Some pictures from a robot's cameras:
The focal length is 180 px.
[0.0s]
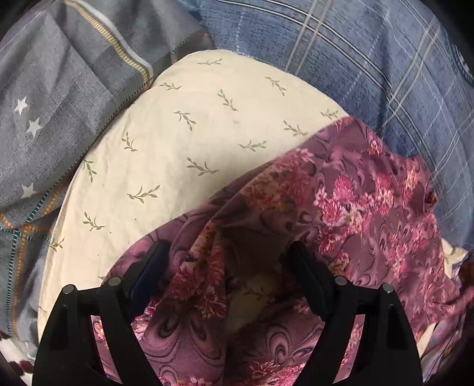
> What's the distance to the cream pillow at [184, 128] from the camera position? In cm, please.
12.3 cm.
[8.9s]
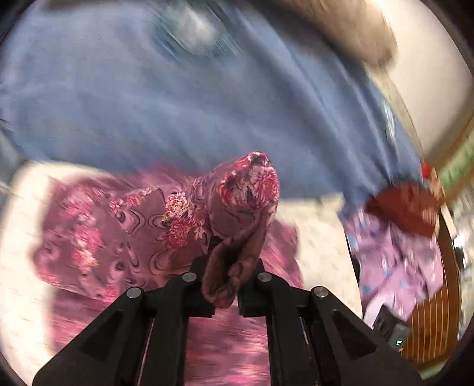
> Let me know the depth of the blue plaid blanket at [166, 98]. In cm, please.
23.2 cm.
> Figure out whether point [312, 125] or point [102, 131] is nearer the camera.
Point [102, 131].
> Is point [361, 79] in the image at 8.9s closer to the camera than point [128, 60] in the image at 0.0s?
Nope.
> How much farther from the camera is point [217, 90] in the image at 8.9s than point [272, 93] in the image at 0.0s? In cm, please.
10.4 cm.
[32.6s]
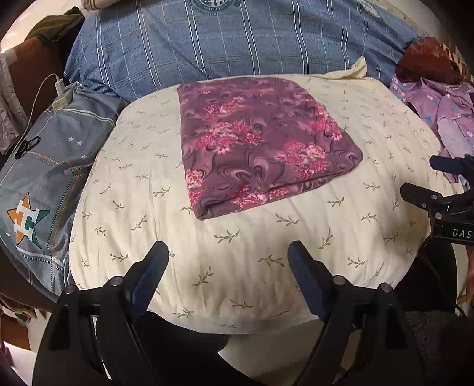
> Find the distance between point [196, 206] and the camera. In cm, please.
18.0 cm.
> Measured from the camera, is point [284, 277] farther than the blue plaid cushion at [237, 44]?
Nope.
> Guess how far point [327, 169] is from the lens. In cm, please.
18.8 cm.
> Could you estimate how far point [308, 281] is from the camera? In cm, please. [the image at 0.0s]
7.9 cm.
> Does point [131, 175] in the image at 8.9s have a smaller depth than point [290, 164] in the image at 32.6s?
Nope.
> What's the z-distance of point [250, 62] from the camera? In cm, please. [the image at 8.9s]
22.5 cm.
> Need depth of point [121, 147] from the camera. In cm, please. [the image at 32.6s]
30.1 cm.
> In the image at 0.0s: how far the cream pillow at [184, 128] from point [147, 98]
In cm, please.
5.0 cm.
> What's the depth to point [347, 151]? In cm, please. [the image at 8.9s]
35.6 cm.
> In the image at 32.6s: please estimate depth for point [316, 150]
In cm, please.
19.3 cm.
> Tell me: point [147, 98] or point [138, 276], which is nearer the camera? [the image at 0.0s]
Point [138, 276].
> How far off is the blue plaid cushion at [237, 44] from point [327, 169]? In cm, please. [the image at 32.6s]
43.2 cm.
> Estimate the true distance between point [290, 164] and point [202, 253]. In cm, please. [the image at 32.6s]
12.6 cm.
